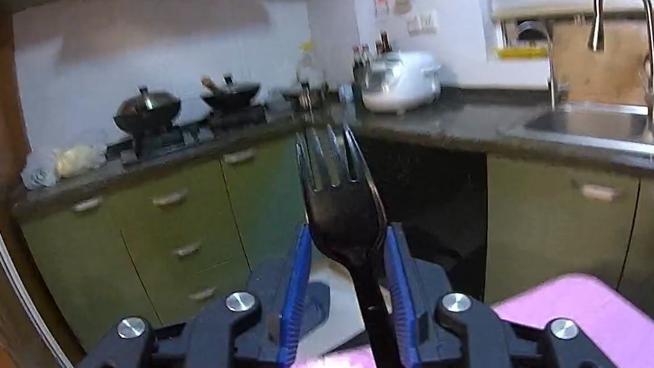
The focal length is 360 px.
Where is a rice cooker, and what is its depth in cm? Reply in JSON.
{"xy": [400, 80], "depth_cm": 128.7}
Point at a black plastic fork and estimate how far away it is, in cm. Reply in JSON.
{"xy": [342, 199], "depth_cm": 13.0}
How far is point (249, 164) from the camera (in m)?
1.427
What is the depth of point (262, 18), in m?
1.955
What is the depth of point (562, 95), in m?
1.084
